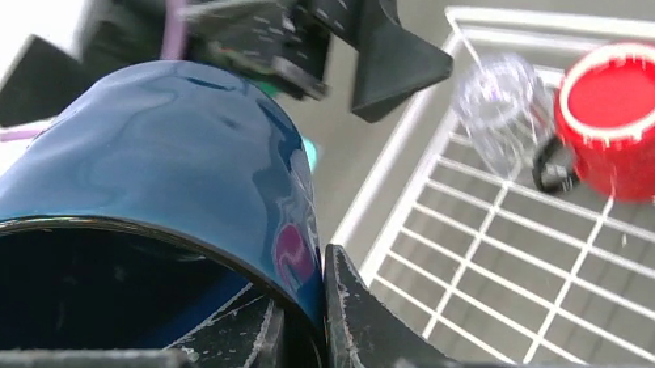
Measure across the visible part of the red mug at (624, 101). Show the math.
True size ≈ 11.5 cm
Edge pixels: (616, 197), (630, 42)
Size in the image = sqrt((630 - 616)^2 + (197 - 42)^2) = 156 px
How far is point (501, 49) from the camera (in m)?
0.570
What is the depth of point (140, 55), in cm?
32.9
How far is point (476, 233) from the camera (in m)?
0.498
